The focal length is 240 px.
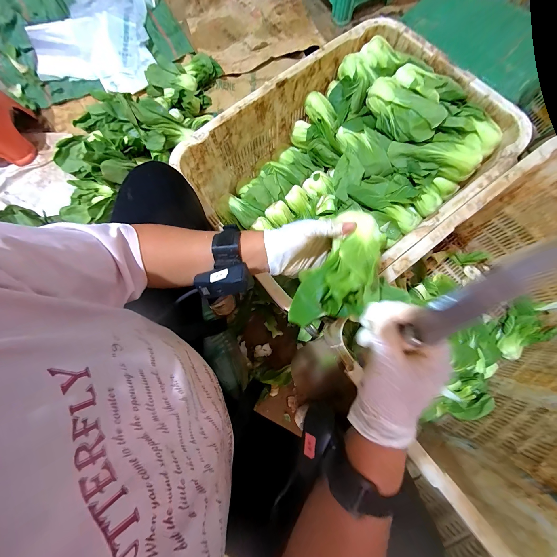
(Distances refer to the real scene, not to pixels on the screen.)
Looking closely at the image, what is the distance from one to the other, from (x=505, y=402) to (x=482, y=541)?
1.237 ft

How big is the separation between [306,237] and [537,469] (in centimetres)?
59.2

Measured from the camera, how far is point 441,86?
1.734ft

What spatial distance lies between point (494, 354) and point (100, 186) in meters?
1.357

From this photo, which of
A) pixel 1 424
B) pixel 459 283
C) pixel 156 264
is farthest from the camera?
pixel 459 283

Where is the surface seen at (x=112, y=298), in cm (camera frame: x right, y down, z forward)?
(-19.6, 2.4, 28.1)

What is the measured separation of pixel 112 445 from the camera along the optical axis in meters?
0.192

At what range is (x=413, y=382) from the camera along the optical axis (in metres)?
0.195

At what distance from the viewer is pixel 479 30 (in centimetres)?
62.6

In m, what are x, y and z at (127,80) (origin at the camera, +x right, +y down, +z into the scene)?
(-0.625, -0.821, 0.985)

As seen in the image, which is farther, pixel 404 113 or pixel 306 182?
pixel 306 182

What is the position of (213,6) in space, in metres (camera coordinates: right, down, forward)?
(-0.288, -1.202, 1.051)

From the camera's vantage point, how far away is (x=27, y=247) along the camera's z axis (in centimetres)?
19.7

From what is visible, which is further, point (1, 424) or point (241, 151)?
point (241, 151)

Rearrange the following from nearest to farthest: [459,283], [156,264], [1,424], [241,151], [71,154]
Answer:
[1,424], [156,264], [241,151], [459,283], [71,154]

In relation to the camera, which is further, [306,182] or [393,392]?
[306,182]

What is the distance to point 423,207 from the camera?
1.816ft

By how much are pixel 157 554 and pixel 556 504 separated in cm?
57.4

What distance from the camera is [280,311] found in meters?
0.756

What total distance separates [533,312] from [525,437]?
0.360m

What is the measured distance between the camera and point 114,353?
0.222m

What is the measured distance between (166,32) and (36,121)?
686mm

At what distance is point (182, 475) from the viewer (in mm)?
205
